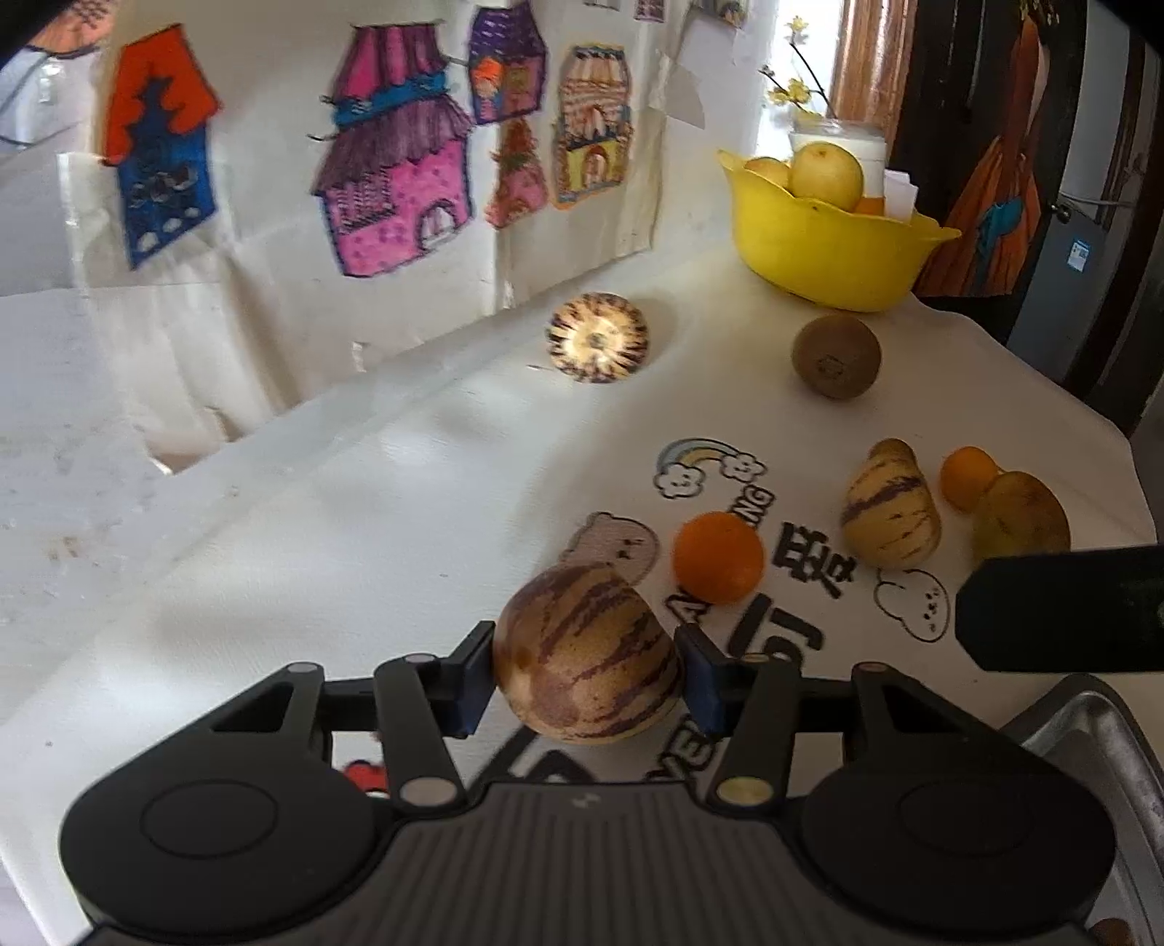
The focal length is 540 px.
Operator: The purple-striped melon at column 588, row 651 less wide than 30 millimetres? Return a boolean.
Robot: false
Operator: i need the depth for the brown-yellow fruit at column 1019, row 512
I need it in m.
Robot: roughly 0.180 metres
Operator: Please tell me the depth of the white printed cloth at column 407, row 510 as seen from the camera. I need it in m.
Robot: roughly 0.212 metres
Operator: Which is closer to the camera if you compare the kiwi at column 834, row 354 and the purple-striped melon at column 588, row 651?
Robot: the purple-striped melon
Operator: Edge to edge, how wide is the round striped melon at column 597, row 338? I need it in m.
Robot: roughly 0.051 metres
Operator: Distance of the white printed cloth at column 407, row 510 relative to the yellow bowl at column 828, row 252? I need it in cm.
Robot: roughly 34.6 centimetres
